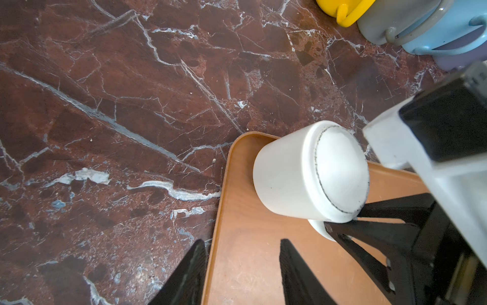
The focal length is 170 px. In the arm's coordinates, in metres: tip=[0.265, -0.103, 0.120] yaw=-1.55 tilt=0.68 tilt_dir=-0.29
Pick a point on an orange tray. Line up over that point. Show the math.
Orange tray: pixel (242, 280)
Where the gripper would land: (218, 216)
Offset right in the image ≈ 0.030 m
Offset up in the image ≈ -0.068 m
Image right, in the arm's axes = (cos(yaw), sin(yaw)) = (cos(-1.55), sin(-1.55)) = (0.021, -1.000)
Image up, in the arm's axes = (-sin(yaw), cos(yaw)) = (1.000, 0.021)
Move = offset right · image right + offset up · image up = 0.030 · (0.021, -1.000) + (-0.068) · (1.000, 0.021) = (-0.067, -0.031) m
New position = tip + move = (0.265, -0.103) + (-0.067, -0.031) = (0.198, -0.134) m
Distance to move = √((-0.067)² + (-0.031)²) = 0.074 m
Already lined up (within 0.02 m)? 0.074 ≥ 0.02, so no
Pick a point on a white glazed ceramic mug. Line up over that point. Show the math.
White glazed ceramic mug: pixel (312, 179)
Where the gripper would land: (218, 216)
Offset right in the image ≈ 0.061 m
Offset up in the image ≈ 0.037 m
Image right, in the arm's axes = (cos(yaw), sin(yaw)) = (cos(-1.55), sin(-1.55)) = (0.021, -1.000)
Image up, in the arm's axes = (-sin(yaw), cos(yaw)) = (1.000, 0.021)
Move = offset right · image right + offset up · image up = 0.061 · (0.021, -1.000) + 0.037 · (1.000, 0.021) = (0.038, -0.060) m
New position = tip + move = (0.265, -0.103) + (0.038, -0.060) = (0.303, -0.163) m
Distance to move = √(0.038² + (-0.060)²) = 0.071 m
Already lined up (within 0.02 m)? 0.071 ≥ 0.02, so no
